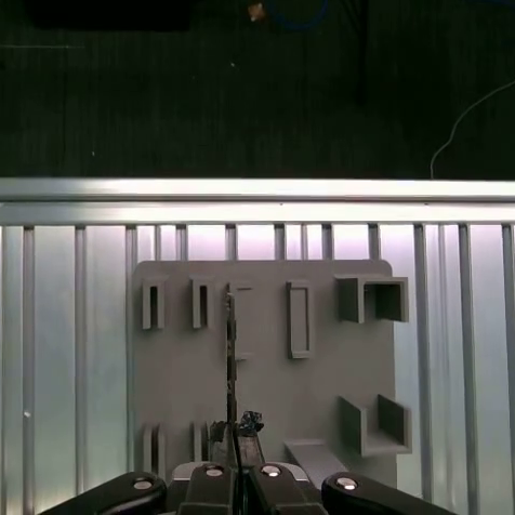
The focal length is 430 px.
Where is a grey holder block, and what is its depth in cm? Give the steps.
Position in the image: (378, 433)
Opposite edges: (340, 428), (410, 424)
Apparent size = √((410 − 340)² + (428 − 424)²) = 70 px
Physical size ≈ 5.1 cm
Distance = focal length × physical size / apparent size = 430 × 5.1 / 70 = 31.3 cm
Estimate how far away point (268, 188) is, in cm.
34.7
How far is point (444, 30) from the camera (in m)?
1.257
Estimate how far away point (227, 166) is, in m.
1.167
